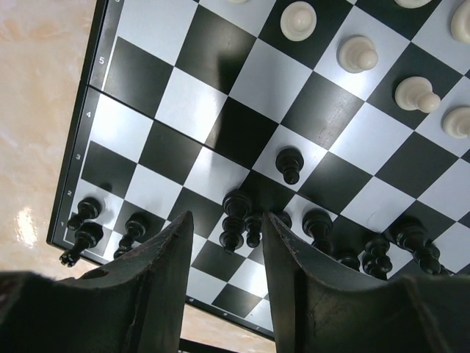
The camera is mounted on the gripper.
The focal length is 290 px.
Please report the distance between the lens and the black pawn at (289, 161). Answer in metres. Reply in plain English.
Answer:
I'd say 0.156 m.
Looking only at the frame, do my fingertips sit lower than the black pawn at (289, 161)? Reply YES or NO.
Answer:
YES.
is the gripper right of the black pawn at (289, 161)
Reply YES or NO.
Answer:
NO.
